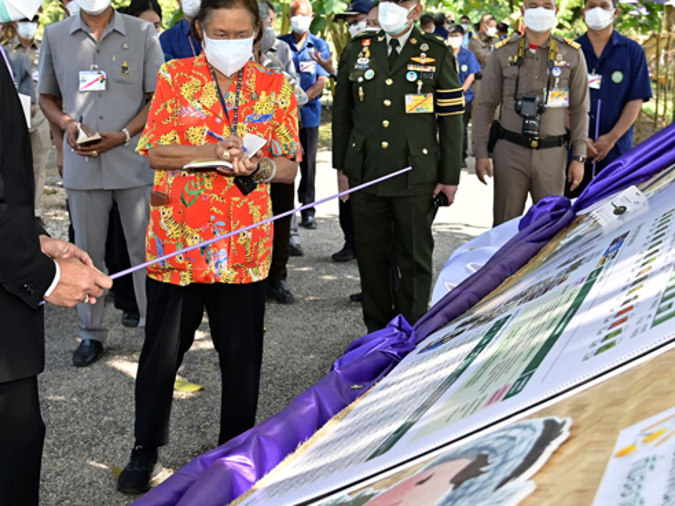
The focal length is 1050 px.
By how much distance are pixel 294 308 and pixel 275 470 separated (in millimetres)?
4918

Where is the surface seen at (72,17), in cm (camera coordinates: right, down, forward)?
(-149, -133, 581)

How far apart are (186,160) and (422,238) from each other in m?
1.97

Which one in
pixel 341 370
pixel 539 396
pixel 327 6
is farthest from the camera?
pixel 327 6

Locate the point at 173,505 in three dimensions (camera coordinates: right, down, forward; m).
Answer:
(-0.32, 0.49, 2.04)

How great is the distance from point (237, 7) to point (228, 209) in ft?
2.54

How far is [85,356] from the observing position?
19.2 feet

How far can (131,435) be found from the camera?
482 cm

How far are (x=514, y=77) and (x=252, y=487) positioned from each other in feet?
15.6

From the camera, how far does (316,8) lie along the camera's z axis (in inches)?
756

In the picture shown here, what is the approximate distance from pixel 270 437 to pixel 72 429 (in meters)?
2.86

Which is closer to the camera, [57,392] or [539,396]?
[539,396]

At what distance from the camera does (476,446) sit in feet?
4.85

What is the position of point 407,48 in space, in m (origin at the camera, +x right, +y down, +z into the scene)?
(0.37, -1.07, 5.44)

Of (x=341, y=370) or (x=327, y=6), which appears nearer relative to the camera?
(x=341, y=370)

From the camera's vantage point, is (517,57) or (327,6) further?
(327,6)

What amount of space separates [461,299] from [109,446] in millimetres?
2141

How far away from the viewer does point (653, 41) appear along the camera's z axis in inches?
759

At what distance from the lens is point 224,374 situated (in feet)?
13.6

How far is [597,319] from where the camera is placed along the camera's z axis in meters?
1.92

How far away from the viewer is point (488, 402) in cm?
170

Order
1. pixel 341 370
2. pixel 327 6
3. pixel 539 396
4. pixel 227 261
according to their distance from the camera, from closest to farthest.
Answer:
pixel 539 396 < pixel 341 370 < pixel 227 261 < pixel 327 6

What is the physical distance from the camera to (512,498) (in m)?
1.21
